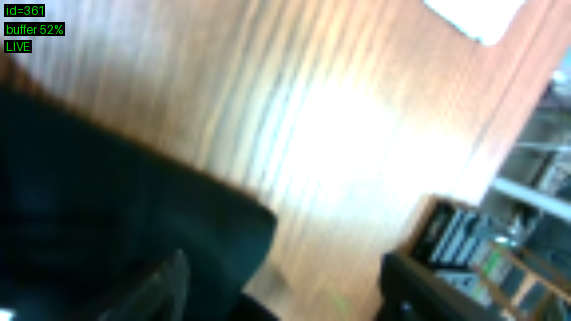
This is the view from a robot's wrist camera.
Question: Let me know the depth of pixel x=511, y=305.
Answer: About 137.4 centimeters.

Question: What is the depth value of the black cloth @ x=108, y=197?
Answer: Looks like 14.6 centimeters.

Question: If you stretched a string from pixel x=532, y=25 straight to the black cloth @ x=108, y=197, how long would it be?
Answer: About 31.2 centimeters apart.

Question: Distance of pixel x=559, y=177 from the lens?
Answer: Close to 149.1 centimeters.

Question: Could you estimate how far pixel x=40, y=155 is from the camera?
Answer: Around 13.0 centimeters.

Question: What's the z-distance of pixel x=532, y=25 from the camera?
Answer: 21.7 centimeters, roughly.

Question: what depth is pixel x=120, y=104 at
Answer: Maybe 13.8 centimeters.

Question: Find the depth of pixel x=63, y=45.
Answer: The camera is 12.3 centimeters from pixel x=63, y=45.

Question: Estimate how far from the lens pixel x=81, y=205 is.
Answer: About 14.2 centimeters.

